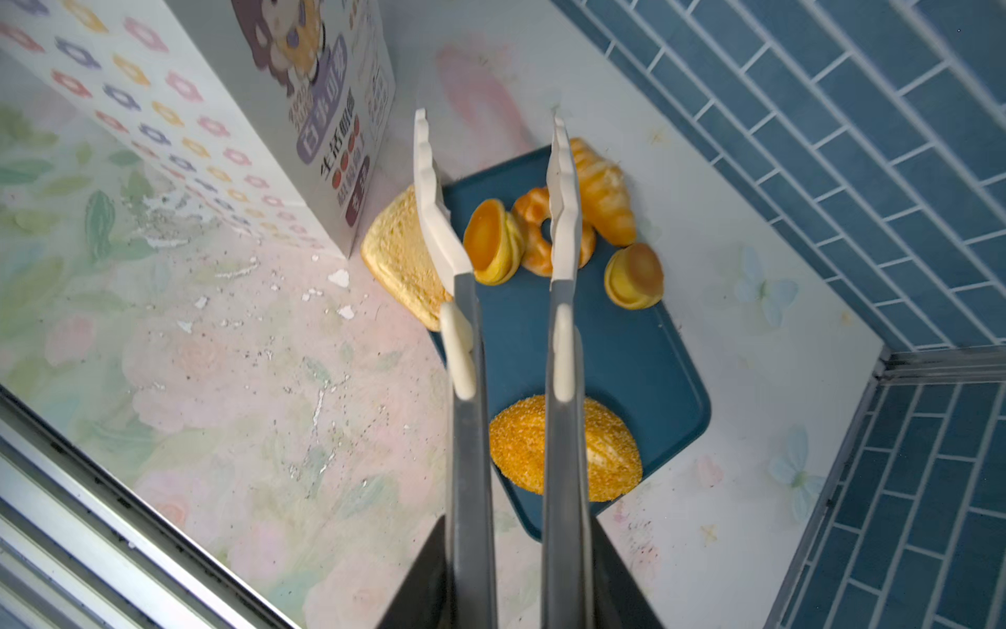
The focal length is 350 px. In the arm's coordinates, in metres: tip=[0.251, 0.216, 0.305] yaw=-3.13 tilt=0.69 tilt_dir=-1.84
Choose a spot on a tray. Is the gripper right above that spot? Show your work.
Tray: at (642, 370)
Spot straight below the gripper: (447, 435)
Offset right in the image ≈ 0.233 m
Offset up in the image ≈ 0.067 m
Image right, in the arm's axes = (cos(yaw), sin(yaw)) = (cos(-3.13), sin(-3.13)) = (-1.000, -0.012)
Image up, in the arm's axes = (-sin(yaw), cos(yaw)) = (0.012, -1.000)
Move = offset right × image right + offset up × image up = 0.233 × (-1.000, -0.012) + 0.067 × (0.012, -1.000) = (-0.232, -0.070) m
Target = tip + move = (0.251, 0.216) + (-0.232, -0.070) = (0.019, 0.146) m
Length of the move = √((-0.232)² + (-0.070)²) = 0.242 m
Lined up (within 0.02 m)? 0.242 ≥ 0.02, so no
